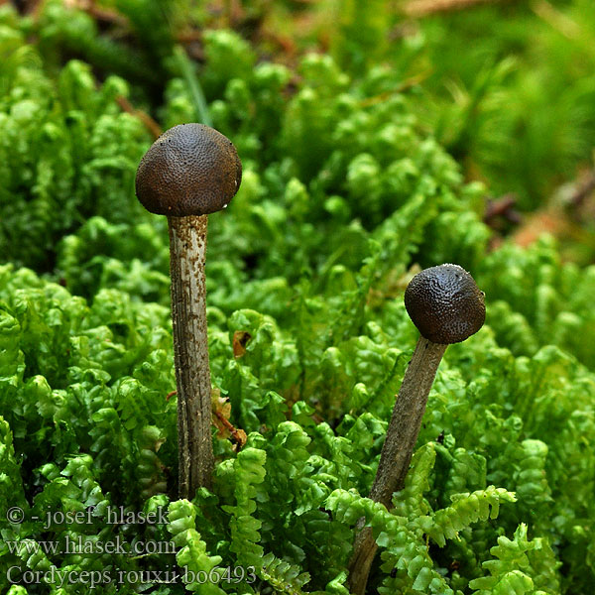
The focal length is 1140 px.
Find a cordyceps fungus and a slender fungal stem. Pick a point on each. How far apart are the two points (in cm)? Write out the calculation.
Cordyceps fungus: pixel (186, 204), depth ≈ 9.9 cm
Slender fungal stem: pixel (191, 352), depth ≈ 10.8 cm
Offset across the image ≈ 1.3 cm
Depth offset = 10.8 - 9.9 = 0.9 cm
Total distance = √(offset across the image² + depth offset²) = √(1.3² + 0.9²) = 1.6 cm
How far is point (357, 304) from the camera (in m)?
0.145
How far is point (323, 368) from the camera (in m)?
0.137
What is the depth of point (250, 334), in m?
0.134
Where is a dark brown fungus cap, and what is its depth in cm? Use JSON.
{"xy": [188, 172], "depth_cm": 9.9}
